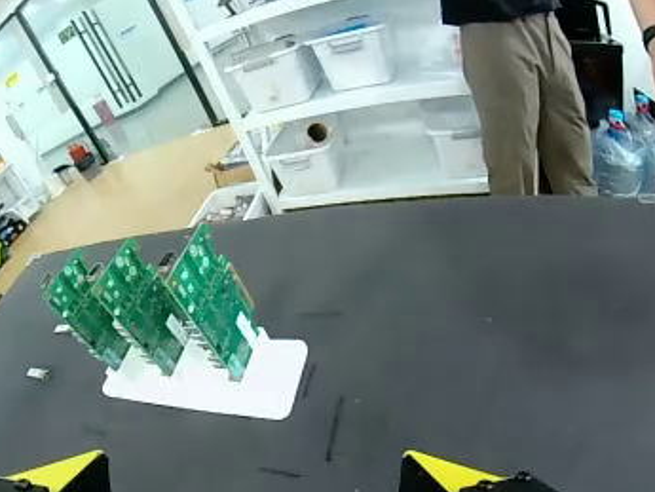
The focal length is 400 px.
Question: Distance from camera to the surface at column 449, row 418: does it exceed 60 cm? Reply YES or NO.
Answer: NO.

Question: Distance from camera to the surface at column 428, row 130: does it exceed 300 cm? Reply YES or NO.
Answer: NO.

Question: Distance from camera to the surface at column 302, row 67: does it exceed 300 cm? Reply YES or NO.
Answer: NO.

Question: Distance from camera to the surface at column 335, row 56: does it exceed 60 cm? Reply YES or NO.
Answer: YES.

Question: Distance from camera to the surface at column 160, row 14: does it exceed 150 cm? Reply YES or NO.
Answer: YES.

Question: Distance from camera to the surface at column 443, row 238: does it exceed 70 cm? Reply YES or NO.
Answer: NO.

